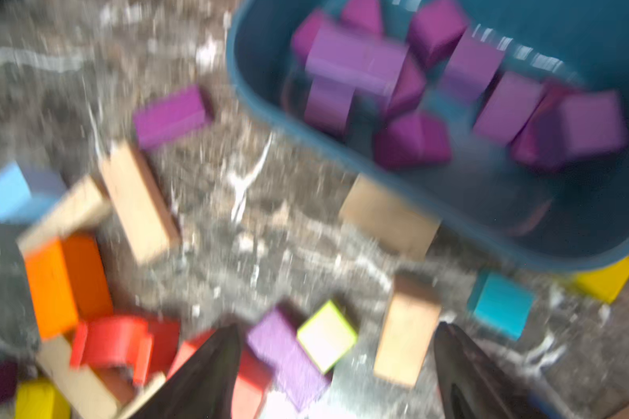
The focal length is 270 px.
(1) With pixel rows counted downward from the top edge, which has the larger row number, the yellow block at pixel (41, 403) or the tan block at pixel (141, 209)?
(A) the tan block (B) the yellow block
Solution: (B)
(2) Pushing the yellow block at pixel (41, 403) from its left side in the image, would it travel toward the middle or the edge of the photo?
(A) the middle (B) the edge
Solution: (A)
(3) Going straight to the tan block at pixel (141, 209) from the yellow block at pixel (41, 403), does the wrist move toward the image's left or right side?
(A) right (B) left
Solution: (A)
